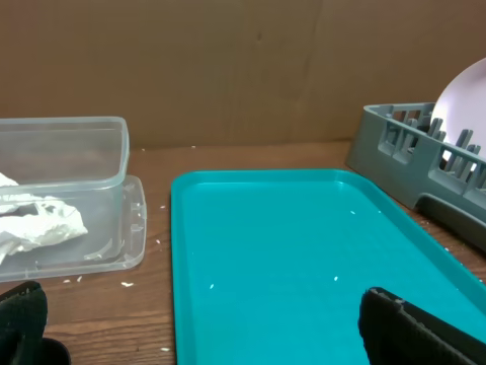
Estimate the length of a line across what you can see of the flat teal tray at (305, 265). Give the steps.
Actual size: about 30.8 cm
Edges: (172, 267), (464, 267)
Apparent size = 464 - 172 = 292 px
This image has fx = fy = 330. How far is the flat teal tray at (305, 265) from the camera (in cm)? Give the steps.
Distance from the camera = focal length * actual size / apparent size = 330 * 30.8 / 292 = 34.8 cm
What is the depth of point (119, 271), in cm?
33.7
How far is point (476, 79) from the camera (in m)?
0.53
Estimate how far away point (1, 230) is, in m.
0.30
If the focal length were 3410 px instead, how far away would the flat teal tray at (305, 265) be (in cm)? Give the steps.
Distance from the camera = focal length * actual size / apparent size = 3410 * 30.8 / 292 = 359.7 cm
